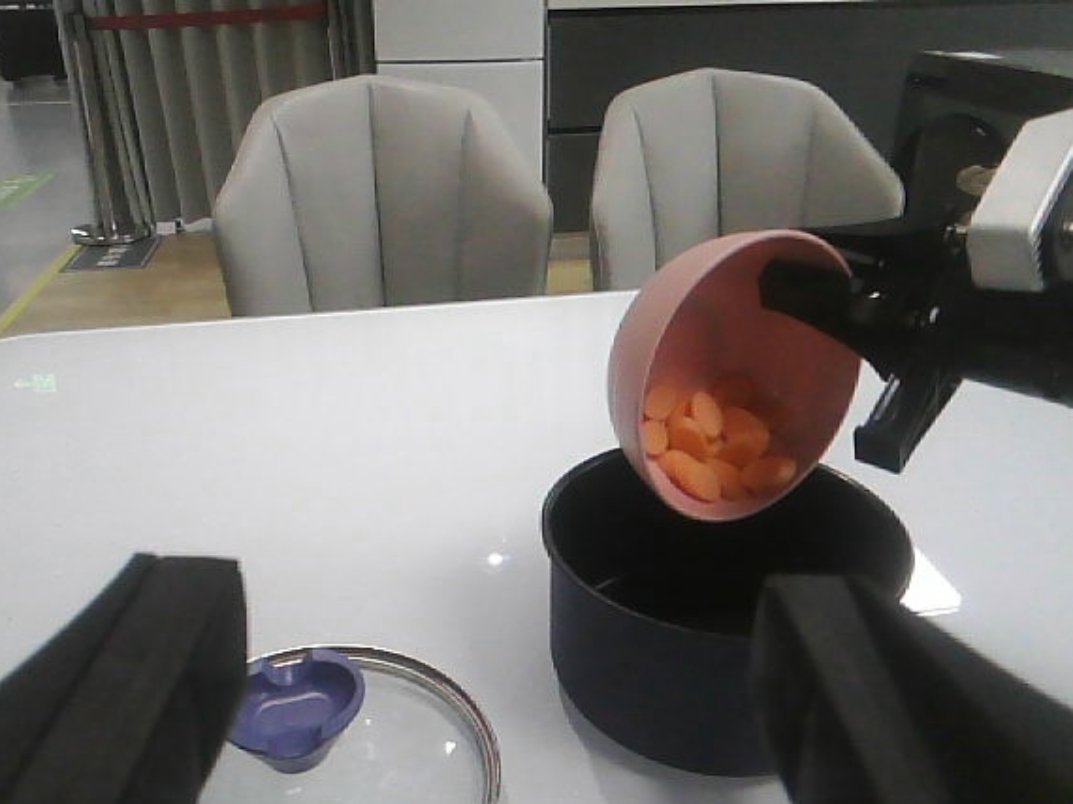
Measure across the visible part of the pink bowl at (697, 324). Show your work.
Real span: about 12.3 cm
Opposite edges: (714, 240), (752, 513)
Span in the image = sqrt((752 - 714)^2 + (513 - 240)^2) = 276 px
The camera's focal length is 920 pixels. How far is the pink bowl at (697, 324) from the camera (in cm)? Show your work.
Distance from the camera = focal length * real span / span in the image = 920 * 12.3 / 276 = 41.0 cm
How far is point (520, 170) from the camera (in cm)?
134.7
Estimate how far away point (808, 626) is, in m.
0.10
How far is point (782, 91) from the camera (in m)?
1.44
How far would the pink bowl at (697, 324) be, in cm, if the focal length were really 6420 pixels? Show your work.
Distance from the camera = focal length * real span / span in the image = 6420 * 12.3 / 276 = 286.1 cm
